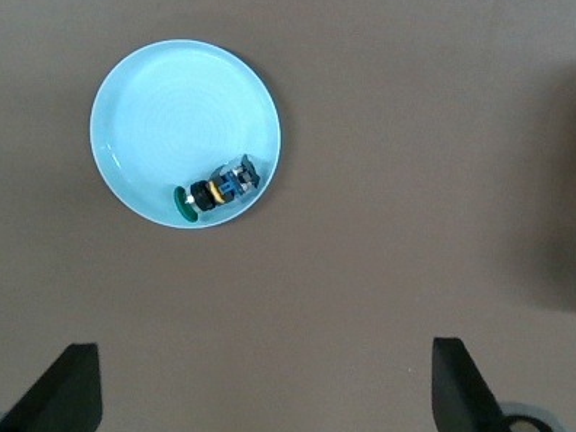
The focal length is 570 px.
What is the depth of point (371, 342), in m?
0.590
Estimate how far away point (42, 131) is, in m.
0.562
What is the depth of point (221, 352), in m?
0.600
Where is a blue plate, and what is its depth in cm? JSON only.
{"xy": [182, 106], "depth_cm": 54.8}
